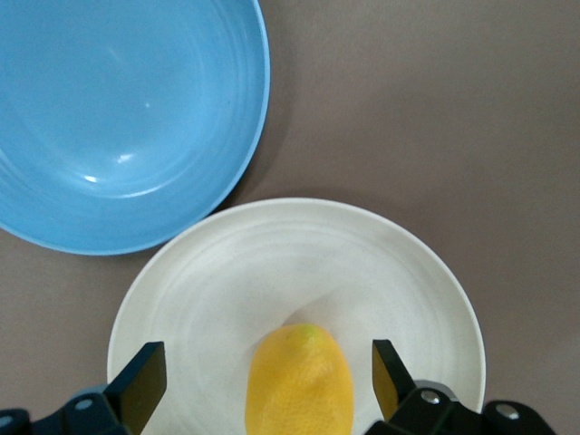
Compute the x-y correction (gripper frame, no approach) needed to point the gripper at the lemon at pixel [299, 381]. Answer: 1.5 cm right and 2.4 cm down, then it's aligned.
